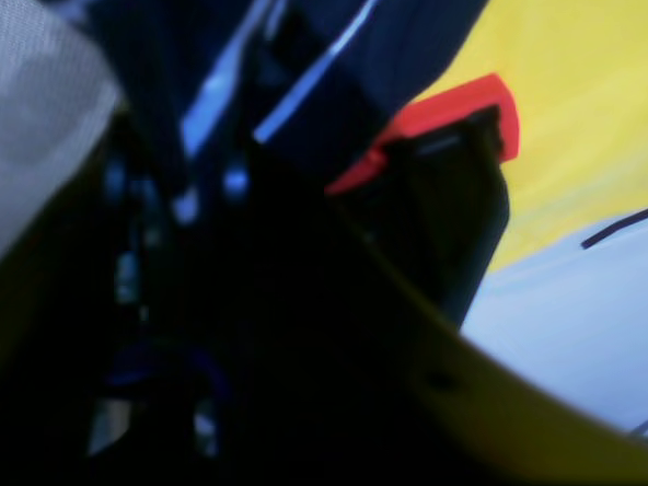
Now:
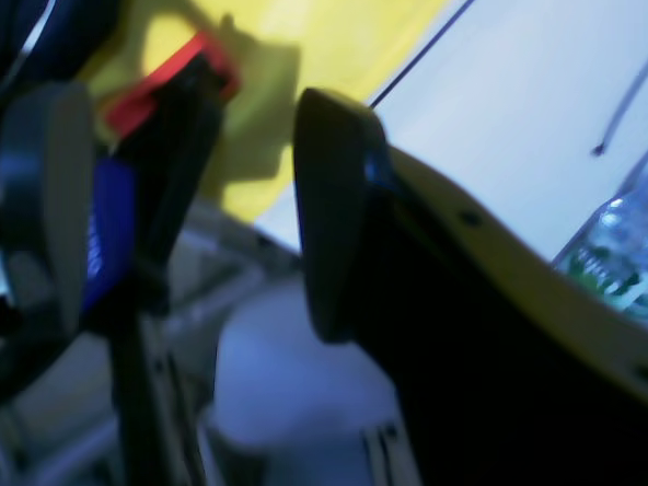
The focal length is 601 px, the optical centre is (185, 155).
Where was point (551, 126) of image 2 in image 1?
out of view
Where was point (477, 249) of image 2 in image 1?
on the gripper
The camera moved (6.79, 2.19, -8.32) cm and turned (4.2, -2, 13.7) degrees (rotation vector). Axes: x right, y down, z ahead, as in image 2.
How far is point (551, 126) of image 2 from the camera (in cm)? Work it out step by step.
Same point in image 1: out of view, so can't triangulate
Depth by eye ≈ 31.7 cm
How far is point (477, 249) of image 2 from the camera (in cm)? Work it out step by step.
Same point in image 1: it moves with the camera, so can't triangulate
Depth by eye ≈ 7.1 cm
